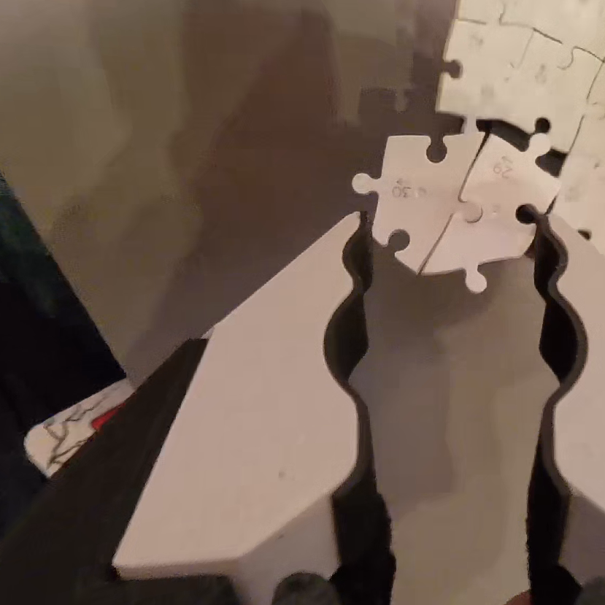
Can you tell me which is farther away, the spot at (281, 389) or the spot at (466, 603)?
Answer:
spot at (466, 603)
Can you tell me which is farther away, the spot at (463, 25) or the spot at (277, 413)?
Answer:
spot at (463, 25)
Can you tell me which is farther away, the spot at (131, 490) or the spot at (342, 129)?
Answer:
spot at (342, 129)
